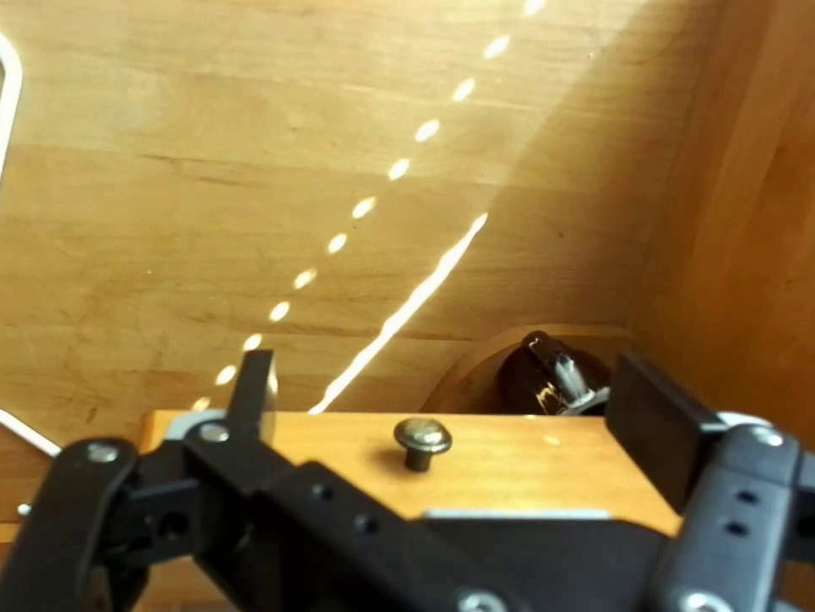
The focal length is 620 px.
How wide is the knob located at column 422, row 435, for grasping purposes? 1.7 cm
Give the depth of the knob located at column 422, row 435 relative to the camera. 22.9 cm
